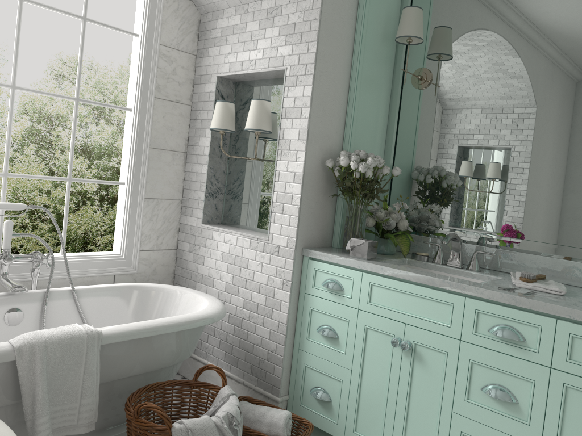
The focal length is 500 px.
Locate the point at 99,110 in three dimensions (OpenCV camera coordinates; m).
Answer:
(-3.27, -1.48, 8.59)

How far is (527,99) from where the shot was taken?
117 inches

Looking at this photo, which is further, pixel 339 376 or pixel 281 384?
pixel 281 384

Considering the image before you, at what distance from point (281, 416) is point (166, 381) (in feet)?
2.00

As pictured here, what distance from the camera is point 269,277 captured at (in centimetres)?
321

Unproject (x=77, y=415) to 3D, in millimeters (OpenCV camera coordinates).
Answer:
(-936, 957, 2203)

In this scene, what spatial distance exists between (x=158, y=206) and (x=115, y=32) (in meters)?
6.07

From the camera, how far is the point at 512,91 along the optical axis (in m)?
3.02

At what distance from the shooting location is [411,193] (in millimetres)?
3448

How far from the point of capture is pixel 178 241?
390 cm

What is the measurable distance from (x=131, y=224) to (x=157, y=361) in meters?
1.23

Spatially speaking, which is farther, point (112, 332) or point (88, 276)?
point (88, 276)

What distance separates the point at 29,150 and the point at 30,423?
673 cm

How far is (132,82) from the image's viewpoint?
355 cm

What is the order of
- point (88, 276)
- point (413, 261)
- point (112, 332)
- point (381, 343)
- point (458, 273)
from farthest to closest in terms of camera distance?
point (88, 276), point (413, 261), point (458, 273), point (381, 343), point (112, 332)

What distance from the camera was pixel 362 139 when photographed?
11.1 feet

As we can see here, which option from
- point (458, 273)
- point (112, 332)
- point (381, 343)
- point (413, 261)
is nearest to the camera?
point (112, 332)

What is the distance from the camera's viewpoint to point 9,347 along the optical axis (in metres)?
2.04

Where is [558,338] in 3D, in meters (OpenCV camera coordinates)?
(1.14, 0.60, 2.14)

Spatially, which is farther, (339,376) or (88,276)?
(88,276)

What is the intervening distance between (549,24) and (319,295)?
207cm

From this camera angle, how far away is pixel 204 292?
364 centimetres

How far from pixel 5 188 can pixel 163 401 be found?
1582mm
